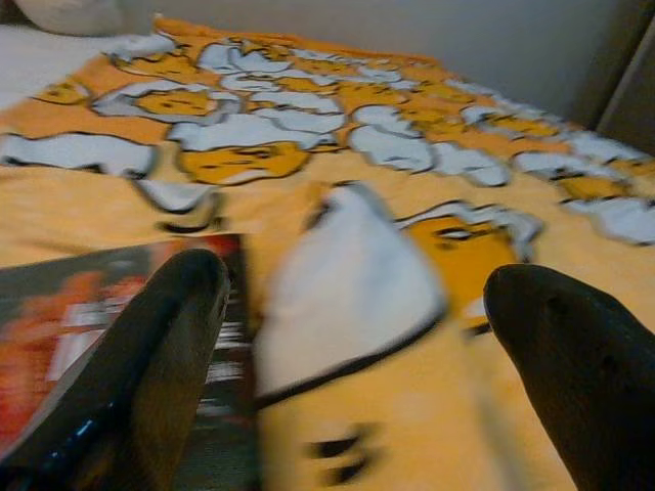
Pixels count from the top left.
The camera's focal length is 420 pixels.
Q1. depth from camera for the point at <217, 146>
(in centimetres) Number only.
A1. 44.1

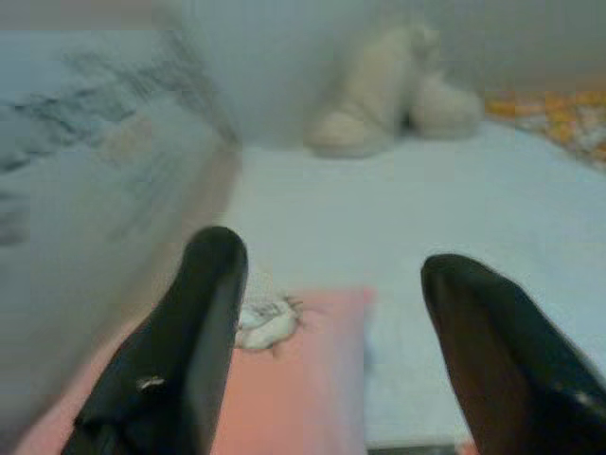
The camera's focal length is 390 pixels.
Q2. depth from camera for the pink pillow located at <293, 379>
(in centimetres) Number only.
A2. 24.7

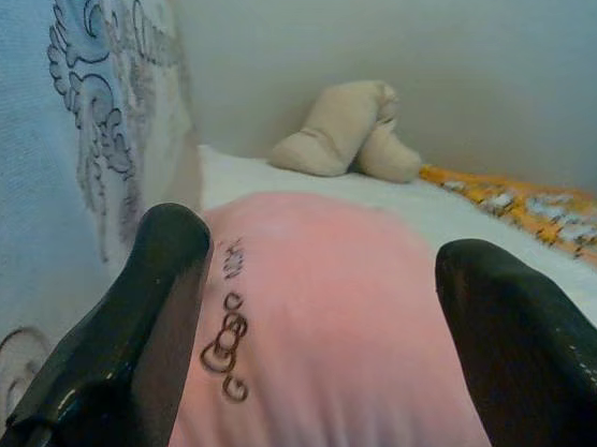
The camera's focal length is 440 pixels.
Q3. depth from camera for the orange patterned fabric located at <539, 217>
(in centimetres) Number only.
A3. 120.9

